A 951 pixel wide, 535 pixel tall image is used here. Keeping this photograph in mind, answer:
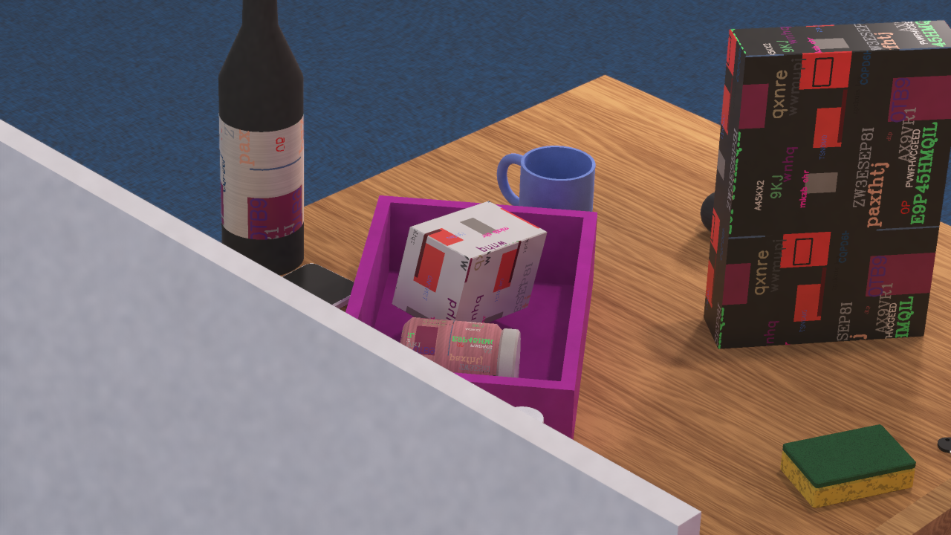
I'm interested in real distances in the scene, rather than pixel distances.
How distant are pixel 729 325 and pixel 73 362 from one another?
2.166ft

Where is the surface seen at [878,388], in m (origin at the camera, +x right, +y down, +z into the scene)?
(0.350, 0.105, 2.176)

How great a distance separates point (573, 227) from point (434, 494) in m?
0.763

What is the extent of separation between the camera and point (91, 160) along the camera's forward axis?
4262mm

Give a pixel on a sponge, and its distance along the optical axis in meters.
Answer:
[847,466], 2.026 meters

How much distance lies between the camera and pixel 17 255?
180.0cm

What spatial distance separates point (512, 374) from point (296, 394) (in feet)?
1.574

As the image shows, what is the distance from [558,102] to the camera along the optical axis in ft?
8.655

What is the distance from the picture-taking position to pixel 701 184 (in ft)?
8.171

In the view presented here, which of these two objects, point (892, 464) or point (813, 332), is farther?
point (813, 332)

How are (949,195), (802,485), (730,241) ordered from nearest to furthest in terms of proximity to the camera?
(802,485)
(730,241)
(949,195)

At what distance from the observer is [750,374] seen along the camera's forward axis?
2.189 m

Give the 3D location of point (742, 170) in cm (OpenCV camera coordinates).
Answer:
(22.7, -8.3, 213.5)

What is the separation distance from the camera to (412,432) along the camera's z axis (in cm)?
153.6

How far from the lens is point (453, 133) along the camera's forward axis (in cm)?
439.2

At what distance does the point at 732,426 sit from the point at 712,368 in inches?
3.54

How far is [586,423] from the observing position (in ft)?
6.939

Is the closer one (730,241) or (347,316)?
(347,316)
